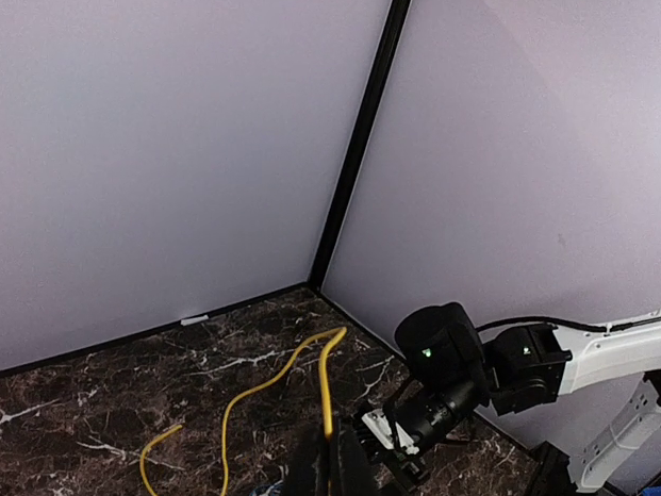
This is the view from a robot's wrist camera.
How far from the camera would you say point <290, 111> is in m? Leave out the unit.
0.671
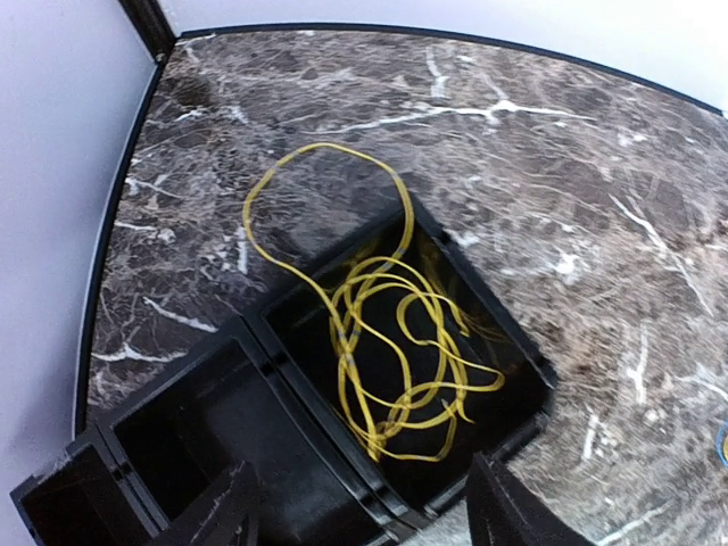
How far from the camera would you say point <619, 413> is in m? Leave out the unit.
0.263
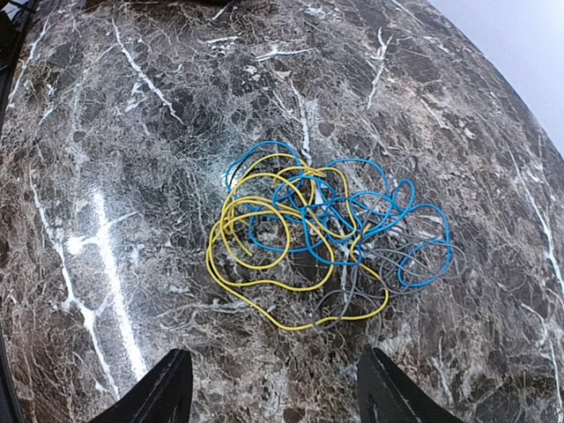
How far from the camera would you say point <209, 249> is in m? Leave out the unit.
0.222
